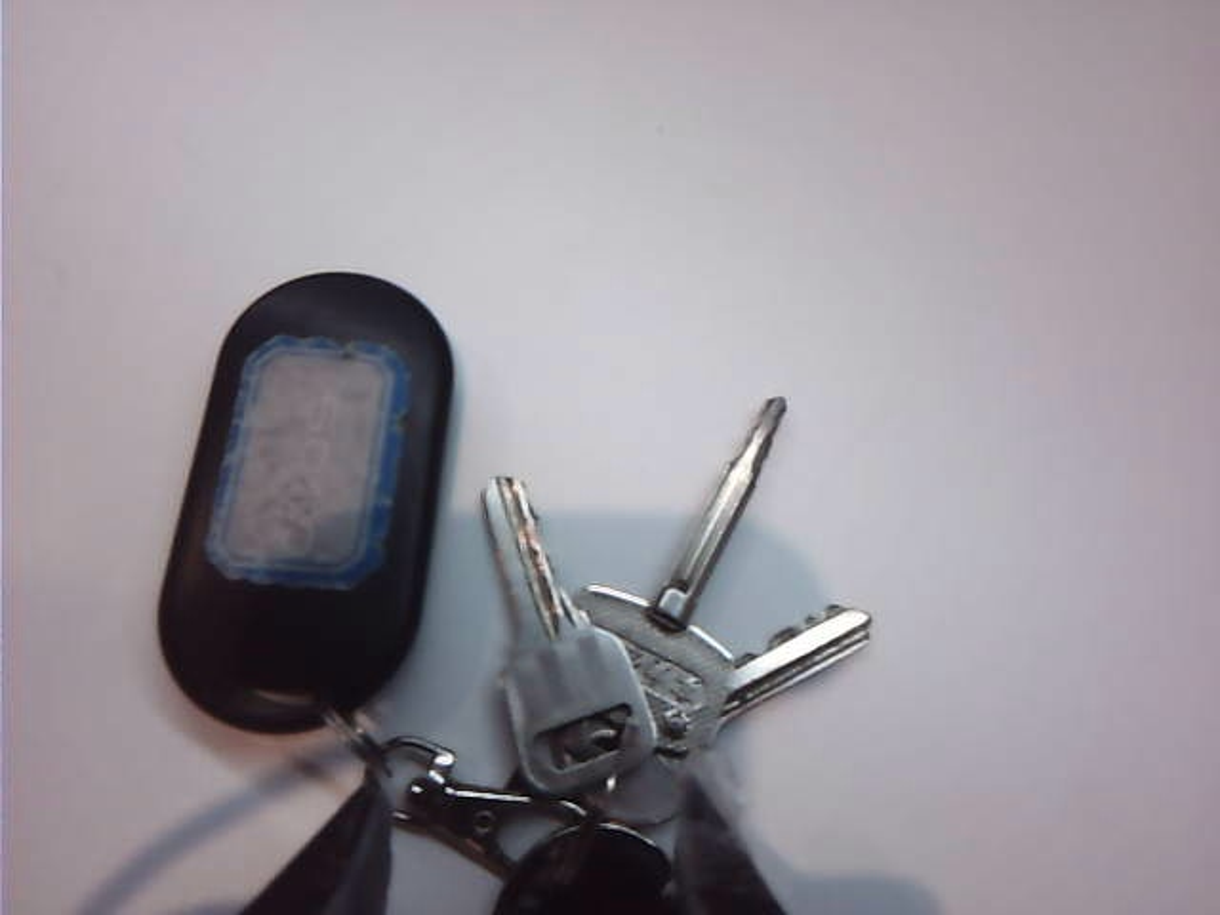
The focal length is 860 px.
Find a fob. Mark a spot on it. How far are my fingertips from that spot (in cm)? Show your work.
Where the fingertips would meet: at (539, 792), depth ≈ 9.6 cm
Fob: at (302, 542), depth ≈ 12.0 cm
Forward = object depth - fingertip depth = 12.0 - 9.6 = 2.4 cm
Right of the fingertips ≈ -3.5 cm
Down from the fingertips ≈ -2.5 cm
Total distance = sqrt(forward^2 + right^2 + down^2) = sqrt(2.4^2 + (-3.5)^2 + (-2.5)^2) = 4.9 cm
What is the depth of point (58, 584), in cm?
12.7
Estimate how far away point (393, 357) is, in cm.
13.2
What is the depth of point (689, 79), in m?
0.172
